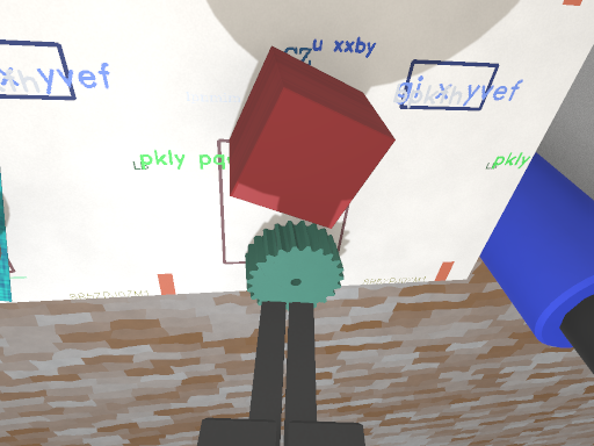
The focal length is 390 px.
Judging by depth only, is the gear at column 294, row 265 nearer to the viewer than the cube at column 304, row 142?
No.
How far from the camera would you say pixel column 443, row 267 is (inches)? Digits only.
9
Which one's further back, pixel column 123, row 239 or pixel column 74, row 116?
pixel column 123, row 239
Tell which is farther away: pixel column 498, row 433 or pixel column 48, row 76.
pixel column 498, row 433
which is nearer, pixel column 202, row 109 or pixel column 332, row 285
pixel column 202, row 109
